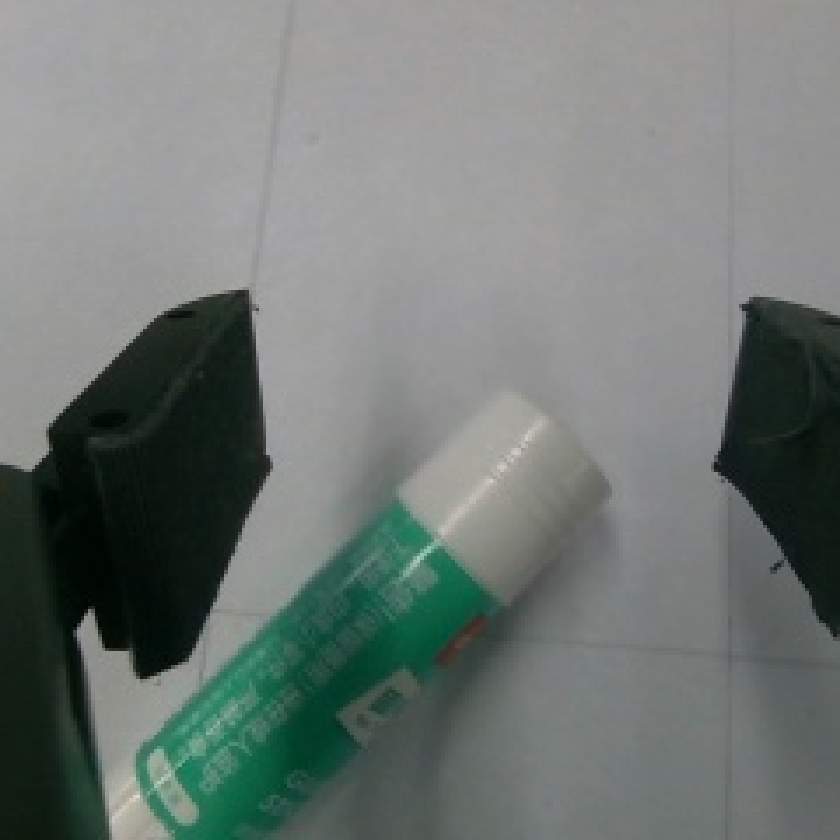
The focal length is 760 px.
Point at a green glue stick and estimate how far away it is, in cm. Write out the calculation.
Position in the image: (397, 603)
Edge pixels: (300, 593), (407, 699)
Apparent size = √((407 - 300)² + (699 - 593)²) = 151 px
Physical size ≈ 2.3 cm
Depth = focal length × physical size / apparent size = 760 × 2.3 / 151 = 11.6 cm
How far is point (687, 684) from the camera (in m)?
0.132
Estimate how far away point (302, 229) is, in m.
0.155
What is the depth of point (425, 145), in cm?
15.7
